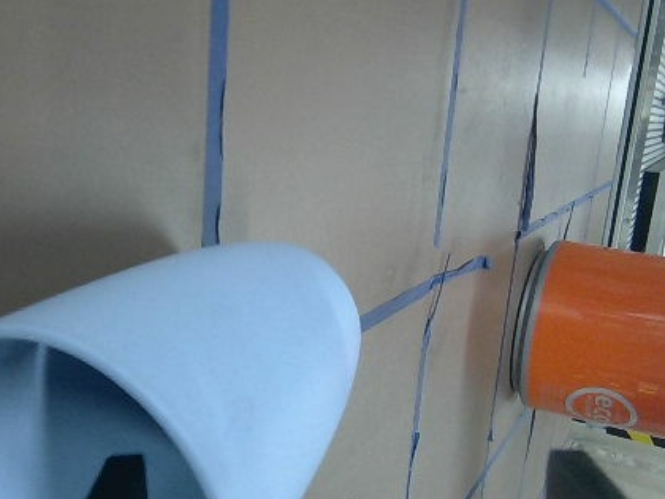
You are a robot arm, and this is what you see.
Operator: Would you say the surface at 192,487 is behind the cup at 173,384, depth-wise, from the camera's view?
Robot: yes
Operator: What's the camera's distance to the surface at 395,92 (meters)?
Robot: approx. 0.377 meters
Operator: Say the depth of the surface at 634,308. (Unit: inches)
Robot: approx. 27.2 inches
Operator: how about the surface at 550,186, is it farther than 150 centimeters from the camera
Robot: no
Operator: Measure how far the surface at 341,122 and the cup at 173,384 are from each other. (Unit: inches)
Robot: approx. 8.2 inches
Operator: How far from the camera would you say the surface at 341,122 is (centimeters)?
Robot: approx. 32.7 centimeters
